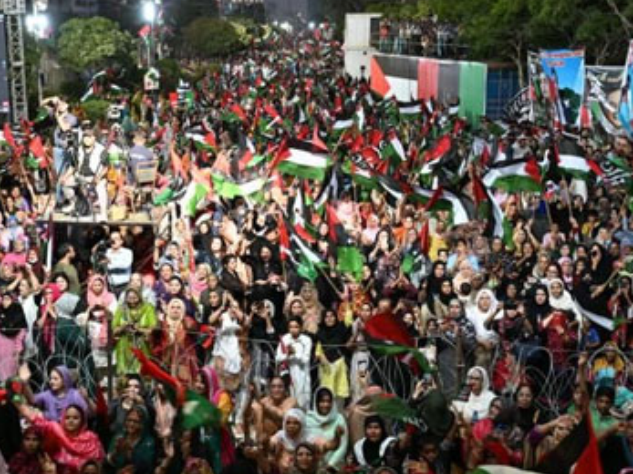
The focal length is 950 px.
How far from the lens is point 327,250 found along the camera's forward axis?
1090 cm

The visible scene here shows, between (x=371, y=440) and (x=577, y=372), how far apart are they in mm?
1983

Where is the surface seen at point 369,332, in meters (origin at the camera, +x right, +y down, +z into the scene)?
(0.42, 0.76, 7.62)

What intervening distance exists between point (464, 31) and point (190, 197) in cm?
2701

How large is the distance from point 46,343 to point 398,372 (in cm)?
306

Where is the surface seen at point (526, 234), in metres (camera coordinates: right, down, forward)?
(2.48, -0.03, 11.61)

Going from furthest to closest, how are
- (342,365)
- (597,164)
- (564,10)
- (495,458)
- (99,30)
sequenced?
(99,30), (564,10), (597,164), (342,365), (495,458)

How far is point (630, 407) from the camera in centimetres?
673

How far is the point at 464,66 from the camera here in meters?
34.5

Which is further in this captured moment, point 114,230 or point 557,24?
point 557,24

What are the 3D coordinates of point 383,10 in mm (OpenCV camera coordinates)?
(4663, -15932, 68381)

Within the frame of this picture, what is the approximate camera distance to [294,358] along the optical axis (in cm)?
787

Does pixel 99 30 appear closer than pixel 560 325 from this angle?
No

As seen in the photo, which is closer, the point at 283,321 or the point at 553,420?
the point at 553,420

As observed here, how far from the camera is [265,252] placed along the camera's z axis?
34.3 ft

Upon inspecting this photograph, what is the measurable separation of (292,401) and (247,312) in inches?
95.5

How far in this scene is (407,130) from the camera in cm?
2235

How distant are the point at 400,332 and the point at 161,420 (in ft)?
7.16

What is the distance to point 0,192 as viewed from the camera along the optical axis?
1524cm

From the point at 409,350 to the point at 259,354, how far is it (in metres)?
1.54

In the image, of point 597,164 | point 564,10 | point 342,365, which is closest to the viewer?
point 342,365

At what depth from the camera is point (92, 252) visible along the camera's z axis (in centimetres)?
1068

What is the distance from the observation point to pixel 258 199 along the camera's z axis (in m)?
13.8
